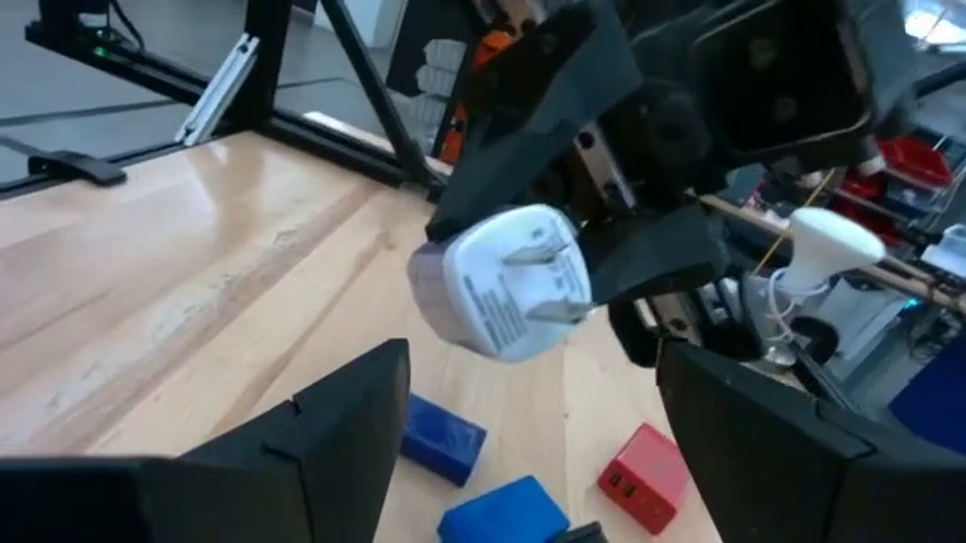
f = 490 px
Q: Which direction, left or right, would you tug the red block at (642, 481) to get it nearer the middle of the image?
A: Left
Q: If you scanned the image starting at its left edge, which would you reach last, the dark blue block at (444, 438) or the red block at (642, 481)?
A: The red block
